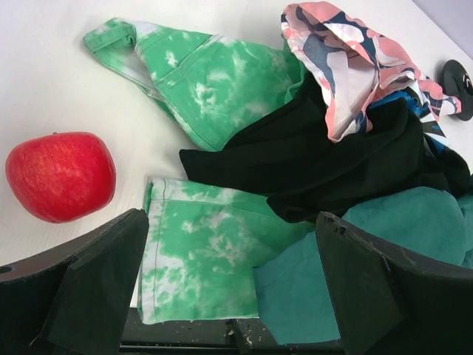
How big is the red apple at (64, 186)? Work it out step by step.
True size ≈ 6.5 cm
Edge pixels: (49, 135), (75, 220)
Size in pixels = √((75 − 49)² + (220 − 135)²) = 89 px
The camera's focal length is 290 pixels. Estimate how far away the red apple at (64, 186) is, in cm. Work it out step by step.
Distance from the camera = focal length × true size ÷ size in pixels = 290 × 6.5 ÷ 89 = 21.2 cm
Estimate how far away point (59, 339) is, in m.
0.07
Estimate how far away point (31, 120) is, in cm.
25.6
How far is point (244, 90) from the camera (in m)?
0.34
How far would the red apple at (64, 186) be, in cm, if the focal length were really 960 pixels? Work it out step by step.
Distance from the camera = focal length × true size ÷ size in pixels = 960 × 6.5 ÷ 89 = 70.1 cm
